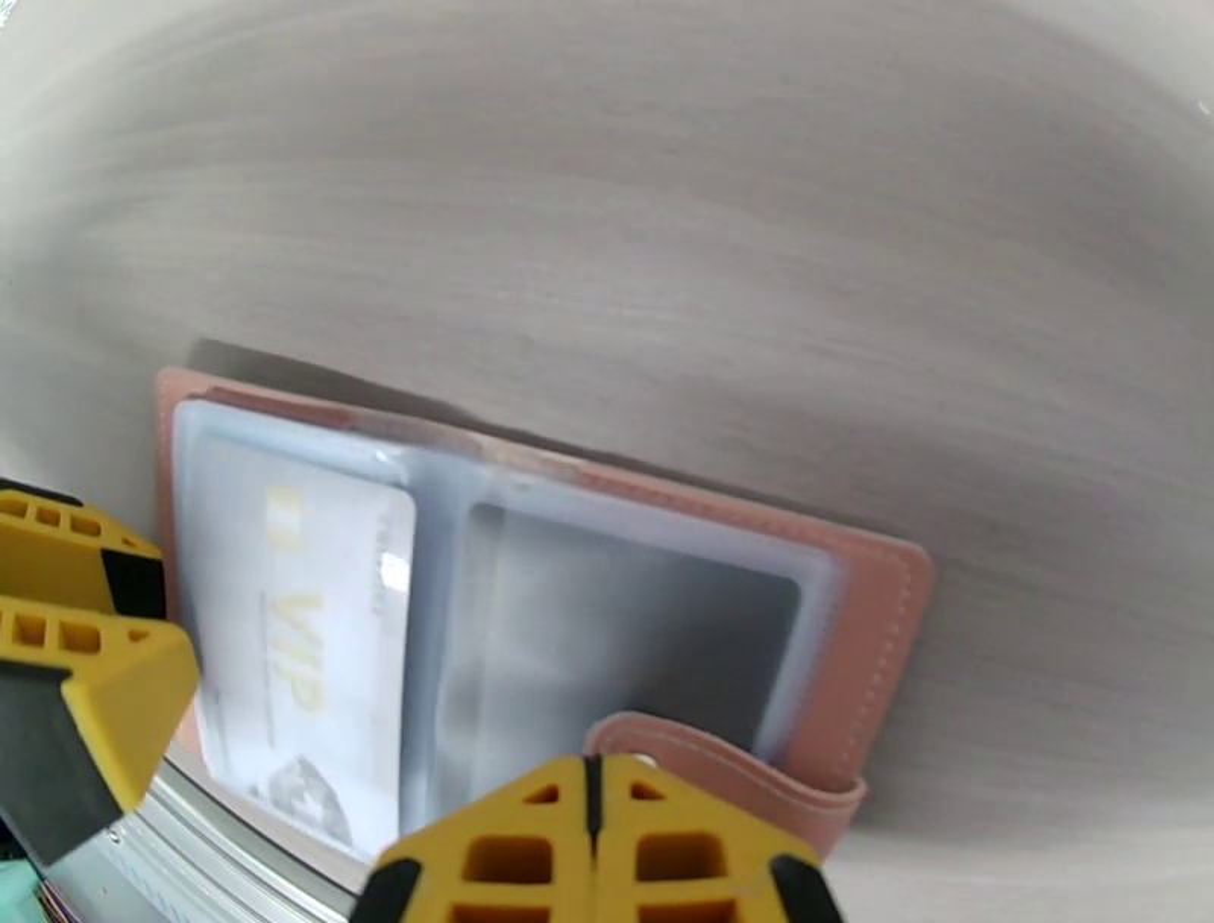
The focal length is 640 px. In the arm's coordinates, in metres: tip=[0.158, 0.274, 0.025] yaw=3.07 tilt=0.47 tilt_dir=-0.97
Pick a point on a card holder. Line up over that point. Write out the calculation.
Card holder: pixel (727, 639)
Spot straight below the gripper: (647, 736)
Offset right in the image ~ 0.014 m
Offset up in the image ~ 0.021 m
Image right, in the arm's axes = (cos(yaw), sin(yaw)) = (cos(3.07), sin(3.07)) = (-0.997, 0.072)
Image up, in the arm's axes = (-sin(yaw), cos(yaw)) = (-0.072, -0.997)
Move = offset right * image right + offset up * image up = 0.014 * (-0.997, 0.072) + 0.021 * (-0.072, -0.997) = (-0.015, -0.020) m
Target = tip + move = (0.158, 0.274) + (-0.015, -0.020) = (0.143, 0.254) m
Length of the move = sqrt((-0.015)**2 + (-0.020)**2) = 0.025 m
Already lined up (within 0.02 m)? 0.025 >= 0.02, so no
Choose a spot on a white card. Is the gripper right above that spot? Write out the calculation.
White card: pixel (296, 550)
Spot straight below the gripper: (647, 736)
Offset right in the image ~ -0.066 m
Offset up in the image ~ 0.031 m
Image right, in the arm's axes = (cos(yaw), sin(yaw)) = (cos(3.07), sin(3.07)) = (-0.997, 0.072)
Image up, in the arm's axes = (-sin(yaw), cos(yaw)) = (-0.072, -0.997)
Move = offset right * image right + offset up * image up = -0.066 * (-0.997, 0.072) + 0.031 * (-0.072, -0.997) = (0.064, -0.036) m
Target = tip + move = (0.158, 0.274) + (0.064, -0.036) = (0.222, 0.238) m
Length of the move = sqrt(0.064**2 + (-0.036)**2) = 0.073 m
Lined up (within 0.02 m)? 0.073 >= 0.02, so no
